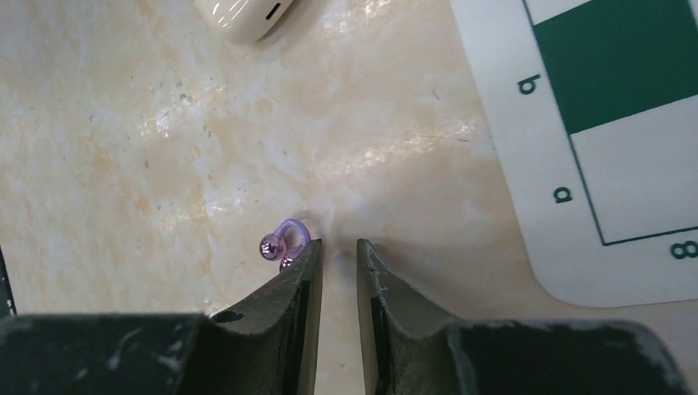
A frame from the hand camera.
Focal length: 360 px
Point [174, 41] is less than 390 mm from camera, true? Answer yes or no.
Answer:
Yes.
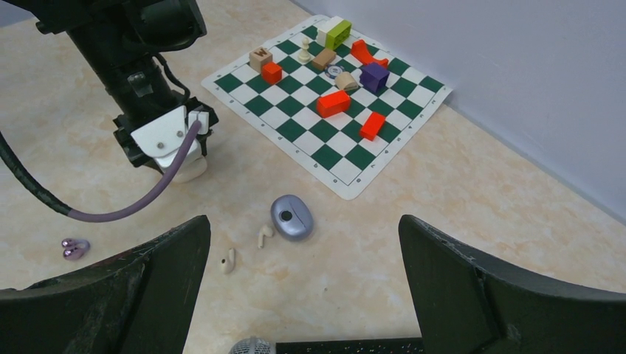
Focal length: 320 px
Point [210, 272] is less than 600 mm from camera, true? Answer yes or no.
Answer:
Yes.
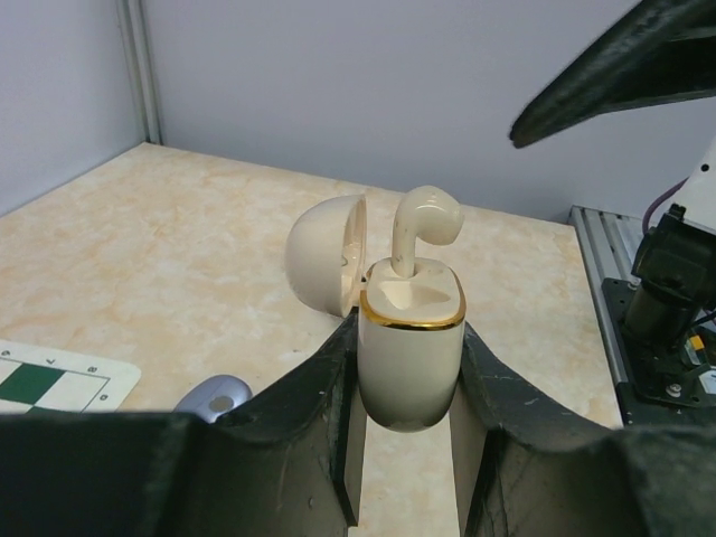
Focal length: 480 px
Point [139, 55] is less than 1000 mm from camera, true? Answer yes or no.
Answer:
Yes.
